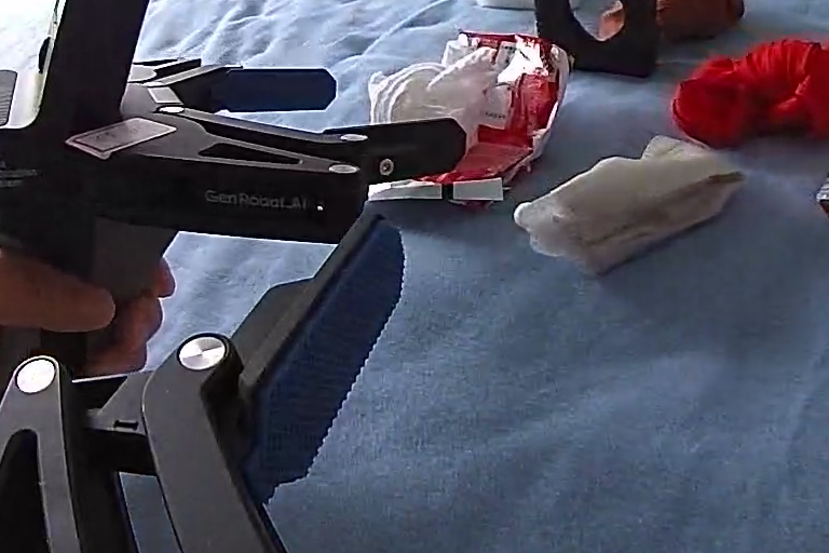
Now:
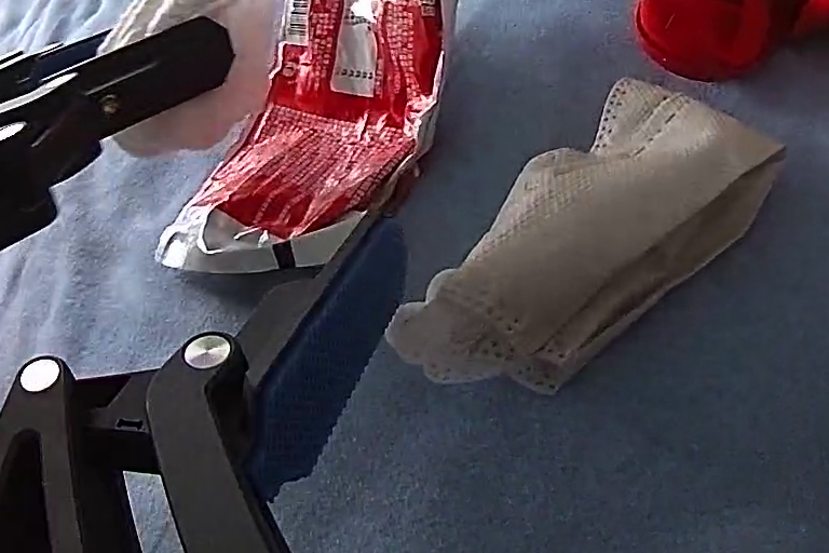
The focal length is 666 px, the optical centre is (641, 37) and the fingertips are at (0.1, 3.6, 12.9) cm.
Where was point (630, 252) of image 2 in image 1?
[649, 200]
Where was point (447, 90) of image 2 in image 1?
[554, 129]
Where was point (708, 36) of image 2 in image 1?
[712, 118]
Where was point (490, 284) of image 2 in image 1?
[577, 197]
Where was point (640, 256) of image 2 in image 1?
[652, 208]
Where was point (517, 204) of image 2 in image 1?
[596, 168]
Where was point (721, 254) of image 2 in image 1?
[699, 223]
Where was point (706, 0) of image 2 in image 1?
[712, 97]
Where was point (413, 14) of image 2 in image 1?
[541, 81]
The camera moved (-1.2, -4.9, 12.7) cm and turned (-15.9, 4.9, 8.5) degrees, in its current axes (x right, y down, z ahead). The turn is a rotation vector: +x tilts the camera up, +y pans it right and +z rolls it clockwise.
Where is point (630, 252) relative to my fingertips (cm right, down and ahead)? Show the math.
Match in image 1: (649, 200)
Lens distortion: small
Without the rotation = (649, 200) rotated by (15.9, -4.9, -8.5) degrees = (602, 14)
Shift in y = 14 - 252 = -238 px
Pixels from centre = 14 - 37 = -23 px
Depth = (focal length * move down - pixels from centre * move ahead) / shift = (666 * (-4.9) - (-23) * 12.7) / (-238) = (-3263.4 - (-292.1)) / (-238) = -2971.3 / (-238) = 12.5 cm
Right of the camera: about -0.2 cm
Down from the camera: about 4.2 cm
From the fingertips = (right, down, depth) - fingertips = (-0.2, 4.2, 12.5) - (0.1, 3.6, 12.9) = (-0.3, 0.6, -0.4) cm
If I closed now, would that point be between the fingertips? yes
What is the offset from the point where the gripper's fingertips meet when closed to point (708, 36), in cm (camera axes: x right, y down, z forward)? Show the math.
Match in image 1: (712, 118)
Lens distortion: small
Without the rotation = (712, 118) rotated by (15.9, -4.9, -8.5) degrees = (652, -75)
Shift in y = -75 - 36 = -111 px
Pixels from centre = -75 - 37 = -112 px
Depth = (focal length * move down - pixels from centre * move ahead) / shift = (666 * (-4.9) - (-112) * 12.7) / (-111) = (-3263.4 - (-1422.4)) / (-111) = -1841 / (-111) = 16.6 cm
Right of the camera = (x - centre x) * depth / focal length = (708 - 641) * 16.6 / 666 = 1.7 cm
Down from the camera = (y - centre y) * depth / focal length = (36 - 37) * 16.6 / 666 = 0.0 cm
From the fingertips = (right, down, depth) - fingertips = (1.7, 0.0, 16.6) - (0.1, 3.6, 12.9) = (1.6, -3.6, 3.7) cm
If I closed now, would that point be between the fingertips? no
